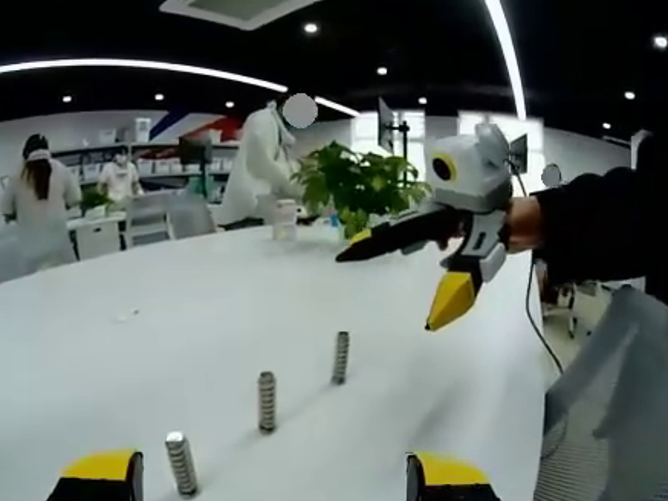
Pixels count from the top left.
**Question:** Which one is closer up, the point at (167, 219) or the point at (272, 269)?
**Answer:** point at (272, 269)

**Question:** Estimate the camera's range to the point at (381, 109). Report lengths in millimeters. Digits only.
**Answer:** 2144

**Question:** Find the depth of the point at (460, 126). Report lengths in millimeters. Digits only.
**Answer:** 5258

